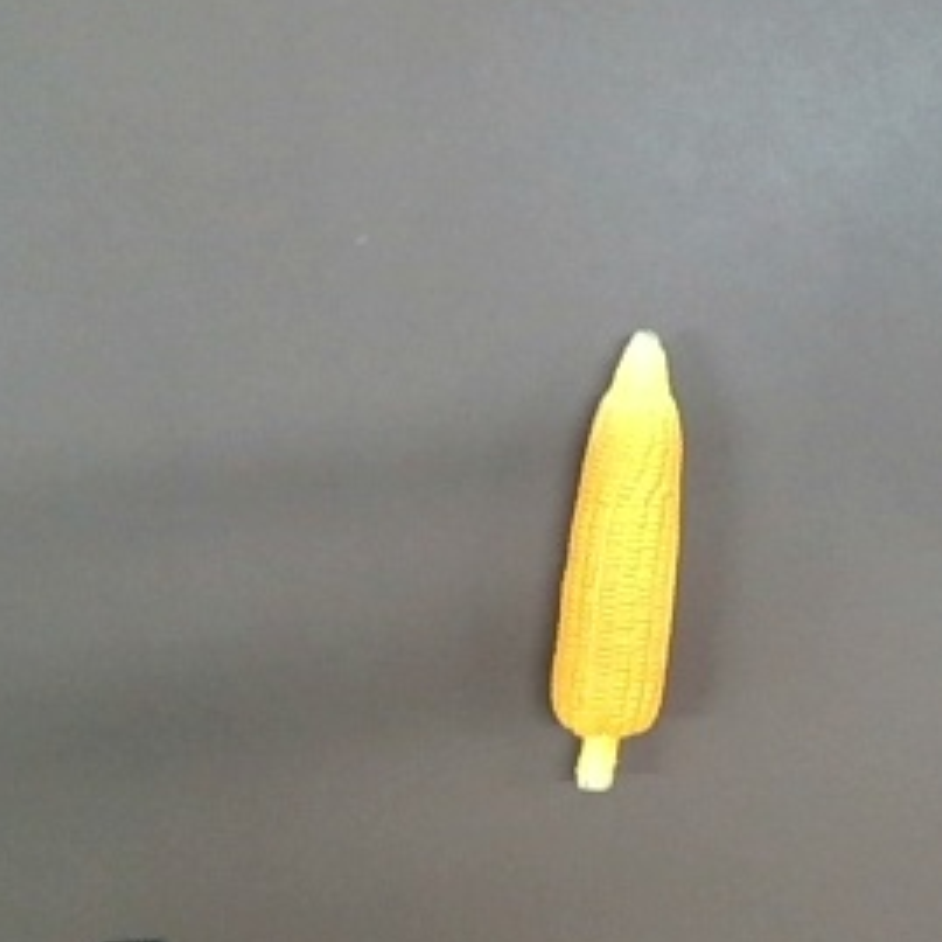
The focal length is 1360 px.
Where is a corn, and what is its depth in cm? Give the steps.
Location: (614, 607)
Opposite edges: (596, 791), (646, 335)
Apparent size = sqrt((646 - 596)^2 + (791 - 335)^2) = 459 px
Physical size: about 21.1 cm
Depth = focal length * physical size / apparent size = 1360 * 21.1 / 459 = 62.5 cm
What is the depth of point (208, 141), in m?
0.60
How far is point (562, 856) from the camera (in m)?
0.65
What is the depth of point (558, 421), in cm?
61.9
